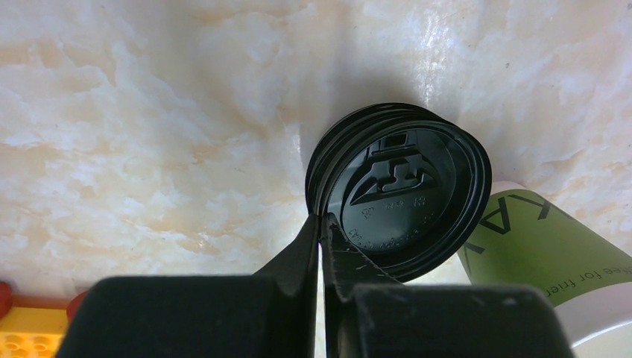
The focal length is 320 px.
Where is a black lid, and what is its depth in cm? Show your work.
Pixel: (400, 168)
Edge pixels: (332, 128), (468, 235)
Apparent size = sqrt((468 - 332)^2 + (235 - 128)^2) = 173 px
Real size ≈ 9.5 cm
Distance from the camera = focal length * real size / apparent size = 320 * 9.5 / 173 = 17.6 cm
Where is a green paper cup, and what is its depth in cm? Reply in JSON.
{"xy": [530, 246], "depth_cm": 16.4}
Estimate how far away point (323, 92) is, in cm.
17.3
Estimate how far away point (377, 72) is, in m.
0.17
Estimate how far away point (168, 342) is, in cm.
2.9
